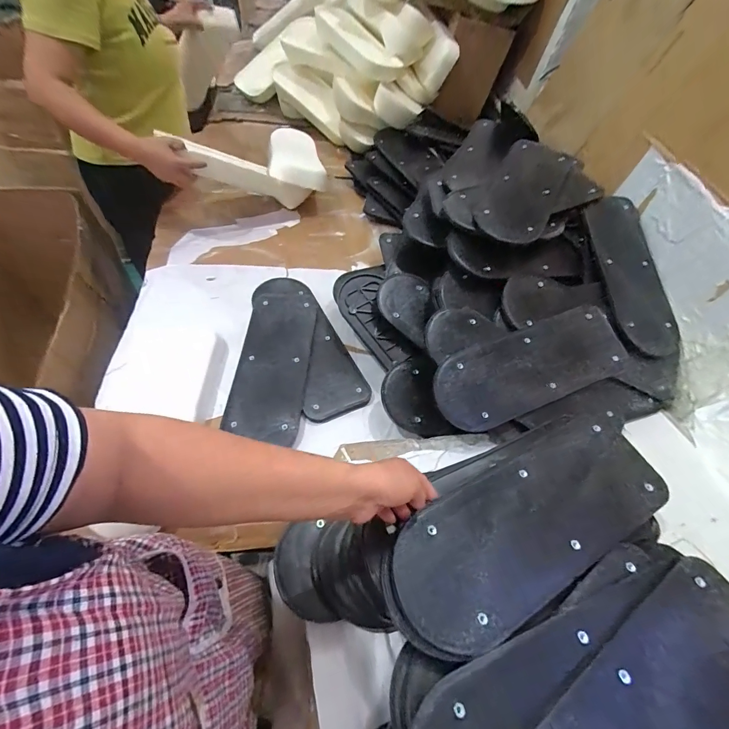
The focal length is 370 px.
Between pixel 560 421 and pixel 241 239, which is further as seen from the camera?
pixel 241 239

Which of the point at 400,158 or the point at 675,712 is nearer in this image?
the point at 675,712

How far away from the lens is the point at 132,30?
0.854 m

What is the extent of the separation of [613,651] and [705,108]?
1149 mm

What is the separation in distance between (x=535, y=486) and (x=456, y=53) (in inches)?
59.41

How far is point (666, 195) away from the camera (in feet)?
2.852

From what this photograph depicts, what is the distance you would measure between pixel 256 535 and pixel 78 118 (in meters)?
0.950

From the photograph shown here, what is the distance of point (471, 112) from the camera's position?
1.508 m

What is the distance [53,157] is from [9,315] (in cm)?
66.8

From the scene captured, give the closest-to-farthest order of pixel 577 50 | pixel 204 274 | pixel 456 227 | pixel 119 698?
1. pixel 119 698
2. pixel 456 227
3. pixel 204 274
4. pixel 577 50

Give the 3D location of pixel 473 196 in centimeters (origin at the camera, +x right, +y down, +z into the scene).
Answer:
(25.1, -38.6, 85.7)

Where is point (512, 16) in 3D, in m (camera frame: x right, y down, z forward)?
(0.539, -1.271, 1.359)

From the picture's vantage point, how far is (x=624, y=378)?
2.451ft

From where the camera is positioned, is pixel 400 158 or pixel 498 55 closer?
pixel 400 158

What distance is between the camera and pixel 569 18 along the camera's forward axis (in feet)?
4.027

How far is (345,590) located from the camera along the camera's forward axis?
1.622ft

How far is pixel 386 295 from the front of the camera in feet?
2.729

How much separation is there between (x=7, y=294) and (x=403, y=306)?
130.3 cm

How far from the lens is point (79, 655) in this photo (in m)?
0.175

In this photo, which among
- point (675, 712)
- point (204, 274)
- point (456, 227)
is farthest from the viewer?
point (204, 274)

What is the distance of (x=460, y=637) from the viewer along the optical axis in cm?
38.8

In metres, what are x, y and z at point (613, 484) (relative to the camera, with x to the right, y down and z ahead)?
(0.342, 0.165, 0.512)

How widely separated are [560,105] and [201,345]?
141.2 centimetres
